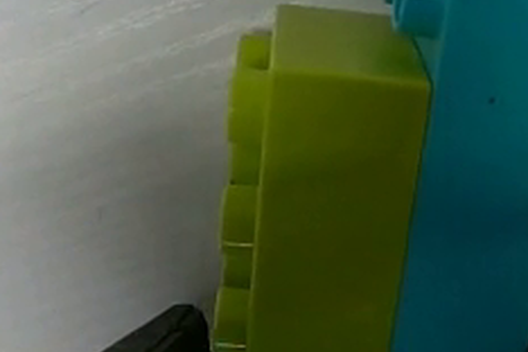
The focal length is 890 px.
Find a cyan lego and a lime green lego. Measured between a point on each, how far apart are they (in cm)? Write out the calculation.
Cyan lego: pixel (502, 1), depth ≈ 10.0 cm
Lime green lego: pixel (330, 86), depth ≈ 10.3 cm
Gap in the image plane ≈ 2.2 cm
Depth gap = 10.3 - 10.0 = 0.3 cm
Distance = √(gap in the image plane² + depth gap²) = √(2.2² + 0.3²) = 2.2 cm
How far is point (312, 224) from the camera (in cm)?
11.2
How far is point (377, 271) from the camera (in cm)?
11.6
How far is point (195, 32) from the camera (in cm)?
13.0
